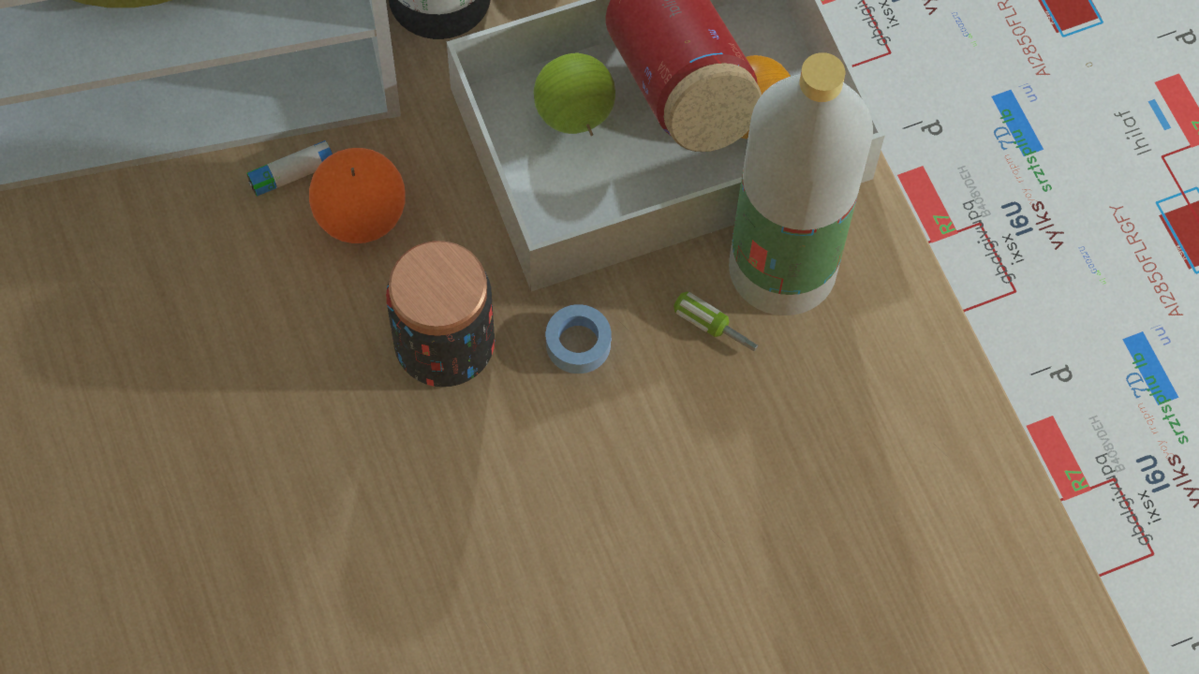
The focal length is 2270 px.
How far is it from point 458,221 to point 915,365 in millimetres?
388

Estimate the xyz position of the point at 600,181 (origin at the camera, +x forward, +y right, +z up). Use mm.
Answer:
(1867, 1, 128)

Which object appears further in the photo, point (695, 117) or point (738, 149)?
point (738, 149)

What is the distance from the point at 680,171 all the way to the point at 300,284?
32.5 cm

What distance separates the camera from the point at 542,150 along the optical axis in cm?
187.8

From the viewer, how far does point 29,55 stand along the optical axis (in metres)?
1.748

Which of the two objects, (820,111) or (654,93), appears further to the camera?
(654,93)

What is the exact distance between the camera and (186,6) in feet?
5.801

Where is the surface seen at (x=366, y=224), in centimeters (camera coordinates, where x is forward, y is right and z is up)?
(179.4, -18.4, 8.9)

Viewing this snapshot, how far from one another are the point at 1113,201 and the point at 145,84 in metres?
1.172

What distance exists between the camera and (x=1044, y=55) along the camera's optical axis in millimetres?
2638

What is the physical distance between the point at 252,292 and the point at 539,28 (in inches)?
12.52

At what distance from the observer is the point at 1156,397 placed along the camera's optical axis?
2.467 m

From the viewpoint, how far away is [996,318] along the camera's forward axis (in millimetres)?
2502

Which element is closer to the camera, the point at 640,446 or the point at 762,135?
the point at 762,135

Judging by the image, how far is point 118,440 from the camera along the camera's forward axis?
1.773 meters

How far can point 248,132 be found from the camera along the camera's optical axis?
1.872 meters
